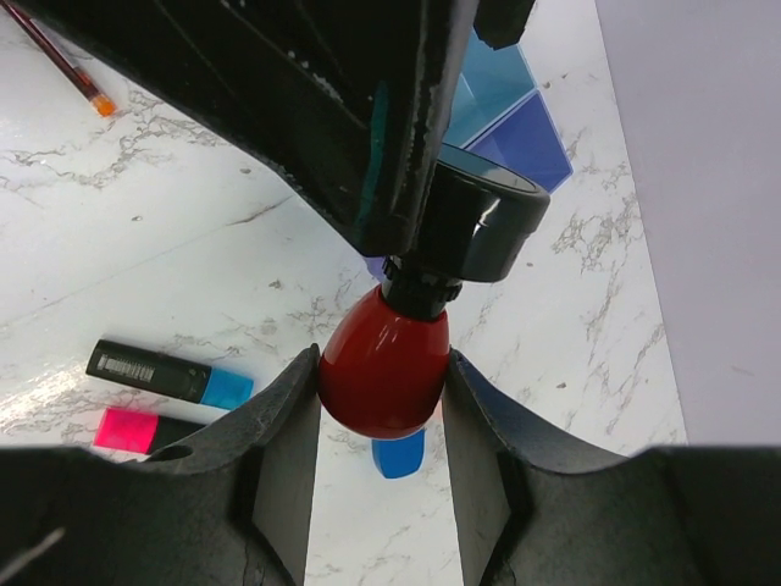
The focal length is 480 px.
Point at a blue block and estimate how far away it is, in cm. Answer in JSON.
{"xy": [397, 457], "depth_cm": 40.2}
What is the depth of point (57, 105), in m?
0.284
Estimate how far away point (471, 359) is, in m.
0.451
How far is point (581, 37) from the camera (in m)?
0.463
